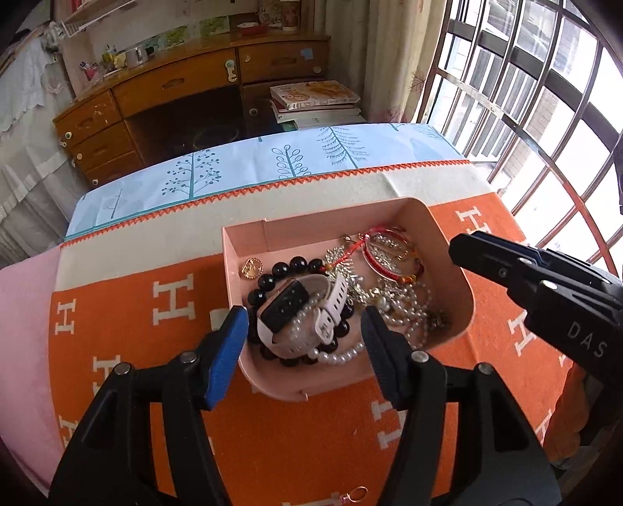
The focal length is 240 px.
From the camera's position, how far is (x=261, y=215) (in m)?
0.245

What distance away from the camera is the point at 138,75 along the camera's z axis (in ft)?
1.768

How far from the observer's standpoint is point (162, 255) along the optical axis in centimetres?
21.8

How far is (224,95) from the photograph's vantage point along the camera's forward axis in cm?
77.1

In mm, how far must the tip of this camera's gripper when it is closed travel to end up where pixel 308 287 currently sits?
53

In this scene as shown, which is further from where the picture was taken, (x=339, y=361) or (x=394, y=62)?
(x=394, y=62)

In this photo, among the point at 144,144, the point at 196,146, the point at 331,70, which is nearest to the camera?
the point at 331,70

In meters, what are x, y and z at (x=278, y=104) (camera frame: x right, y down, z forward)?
(-0.084, -0.438, 0.651)

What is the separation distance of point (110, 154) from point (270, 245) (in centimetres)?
106.7

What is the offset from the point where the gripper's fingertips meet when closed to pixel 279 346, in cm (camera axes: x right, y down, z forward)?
(-1.6, 2.9, 1.1)

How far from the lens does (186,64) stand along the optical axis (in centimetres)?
59.2

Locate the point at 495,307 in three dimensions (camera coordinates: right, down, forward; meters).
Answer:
(0.203, 0.067, 0.189)

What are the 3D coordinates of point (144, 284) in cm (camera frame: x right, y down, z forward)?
(-16.1, 4.0, 20.0)

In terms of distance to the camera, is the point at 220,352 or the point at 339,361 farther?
the point at 339,361

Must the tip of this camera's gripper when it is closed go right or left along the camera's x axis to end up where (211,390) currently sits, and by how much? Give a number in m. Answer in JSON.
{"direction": "left", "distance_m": 0.029}

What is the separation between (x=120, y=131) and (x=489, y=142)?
1.937m

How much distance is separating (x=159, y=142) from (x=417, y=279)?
1.194 m

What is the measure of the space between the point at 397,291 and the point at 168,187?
29.5 centimetres

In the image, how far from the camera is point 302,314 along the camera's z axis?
180mm

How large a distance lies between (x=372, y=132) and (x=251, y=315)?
0.324 metres

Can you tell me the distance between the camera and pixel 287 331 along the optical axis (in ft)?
0.554

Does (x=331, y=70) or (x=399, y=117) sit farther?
(x=331, y=70)

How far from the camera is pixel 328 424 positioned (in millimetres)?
143

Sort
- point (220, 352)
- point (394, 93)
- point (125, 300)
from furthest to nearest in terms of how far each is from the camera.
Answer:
point (394, 93) > point (125, 300) > point (220, 352)

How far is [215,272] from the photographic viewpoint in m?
0.210

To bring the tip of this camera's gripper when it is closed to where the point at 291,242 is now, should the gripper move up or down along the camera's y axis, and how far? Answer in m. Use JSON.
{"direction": "up", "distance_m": 0.037}

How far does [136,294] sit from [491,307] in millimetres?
365
